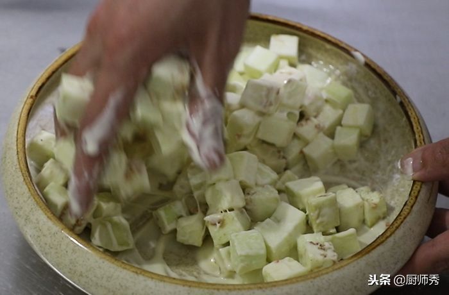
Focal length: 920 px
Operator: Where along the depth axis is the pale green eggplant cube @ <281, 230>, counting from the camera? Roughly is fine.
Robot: Approx. 51 cm.
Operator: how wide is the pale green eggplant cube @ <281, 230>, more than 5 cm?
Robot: No.
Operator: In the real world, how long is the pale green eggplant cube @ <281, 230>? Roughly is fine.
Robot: Approx. 3 cm.
